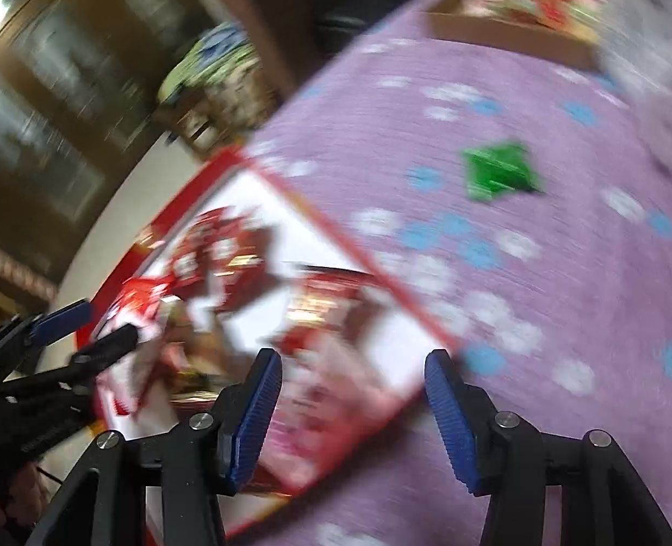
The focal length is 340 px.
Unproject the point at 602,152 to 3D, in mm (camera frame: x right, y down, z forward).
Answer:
(196, -89, 177)

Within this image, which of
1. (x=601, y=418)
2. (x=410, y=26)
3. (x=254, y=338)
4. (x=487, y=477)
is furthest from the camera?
(x=410, y=26)

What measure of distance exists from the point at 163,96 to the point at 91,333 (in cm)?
240.2

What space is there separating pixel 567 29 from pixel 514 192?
9.85 inches

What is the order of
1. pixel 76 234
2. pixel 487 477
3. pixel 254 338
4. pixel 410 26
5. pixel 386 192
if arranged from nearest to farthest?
pixel 487 477 < pixel 254 338 < pixel 386 192 < pixel 410 26 < pixel 76 234

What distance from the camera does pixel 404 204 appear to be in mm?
226

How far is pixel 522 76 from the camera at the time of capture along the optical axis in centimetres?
23.5

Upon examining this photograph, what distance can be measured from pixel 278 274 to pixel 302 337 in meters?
0.070

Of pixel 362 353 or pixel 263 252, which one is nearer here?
pixel 362 353

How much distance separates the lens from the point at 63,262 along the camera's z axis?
7.423 feet

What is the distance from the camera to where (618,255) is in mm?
150

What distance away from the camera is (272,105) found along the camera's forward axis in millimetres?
1404

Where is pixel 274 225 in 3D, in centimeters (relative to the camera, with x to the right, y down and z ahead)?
(-4.7, -3.6, 25.2)

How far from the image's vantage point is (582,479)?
51mm

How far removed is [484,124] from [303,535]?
0.317 m

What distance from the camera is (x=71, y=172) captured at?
2071 mm

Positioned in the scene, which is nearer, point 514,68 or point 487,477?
point 487,477

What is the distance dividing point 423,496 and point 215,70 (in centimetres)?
196.9

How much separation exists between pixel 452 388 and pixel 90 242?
3019mm

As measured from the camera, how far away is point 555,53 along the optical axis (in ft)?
0.716

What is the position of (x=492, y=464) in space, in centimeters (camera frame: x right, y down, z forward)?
(3.6, 4.5, 6.3)

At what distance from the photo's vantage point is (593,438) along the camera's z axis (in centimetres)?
5.8
